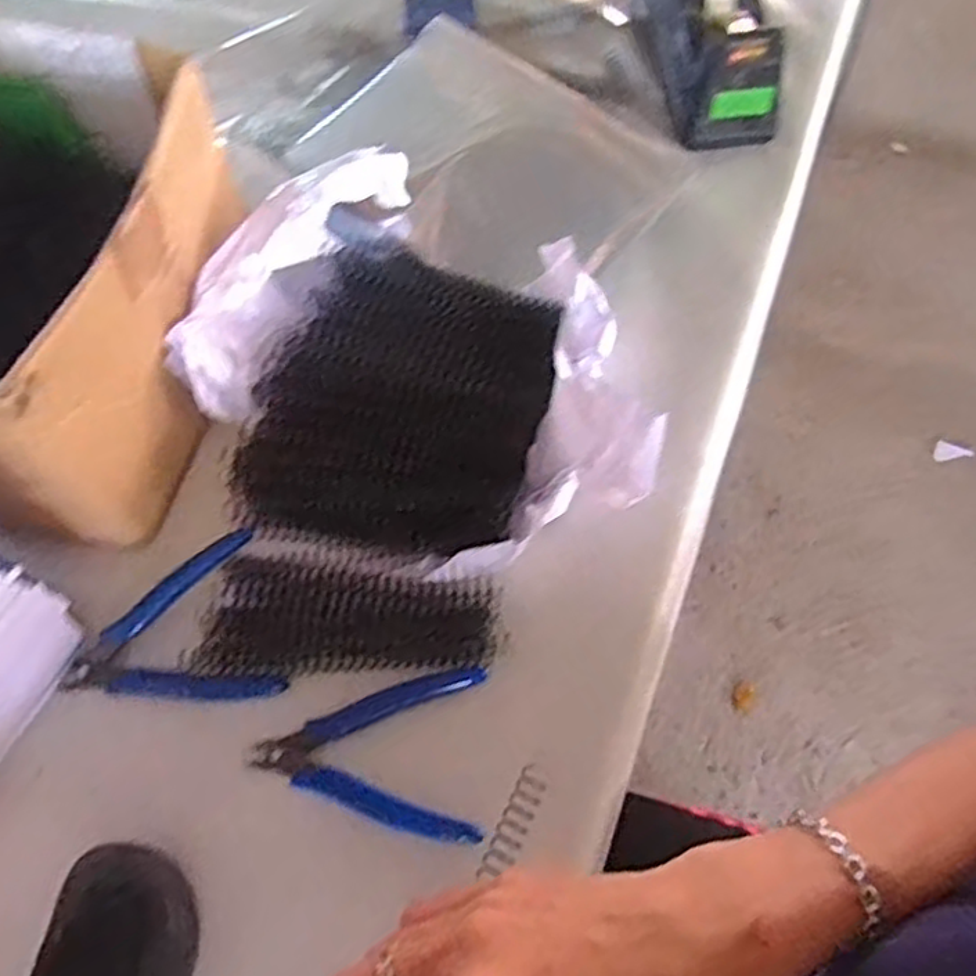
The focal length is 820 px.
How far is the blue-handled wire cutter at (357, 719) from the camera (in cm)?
40.5
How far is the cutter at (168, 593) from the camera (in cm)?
43.8
